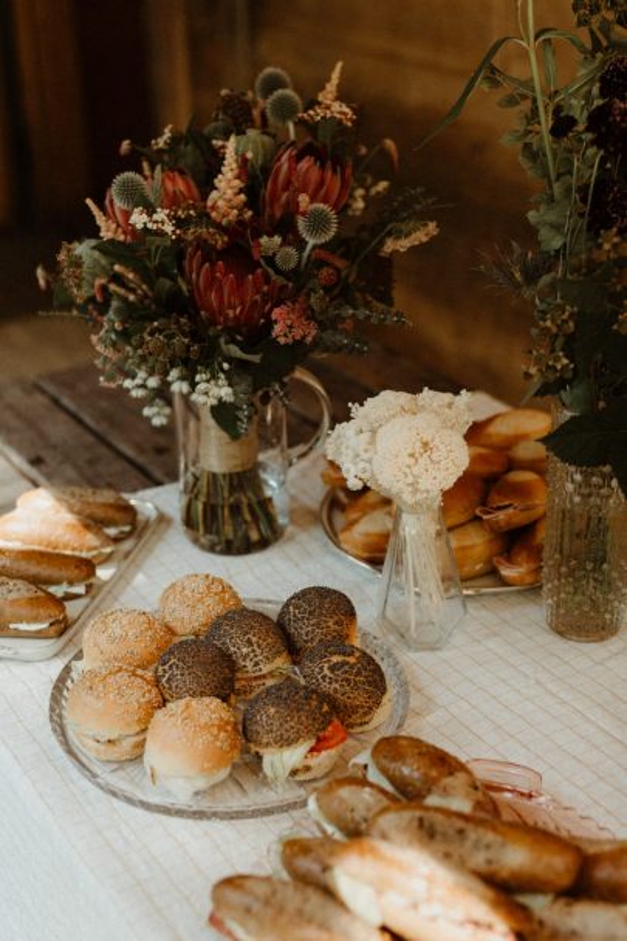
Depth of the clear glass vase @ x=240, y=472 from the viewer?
173.4 centimeters
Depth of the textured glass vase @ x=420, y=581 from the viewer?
158.3 centimeters
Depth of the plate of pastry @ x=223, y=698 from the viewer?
141.3 centimeters
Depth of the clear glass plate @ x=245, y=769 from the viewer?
139.6 centimeters
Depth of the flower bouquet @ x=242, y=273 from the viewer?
159.5 centimeters
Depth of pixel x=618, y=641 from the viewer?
159.6 centimeters
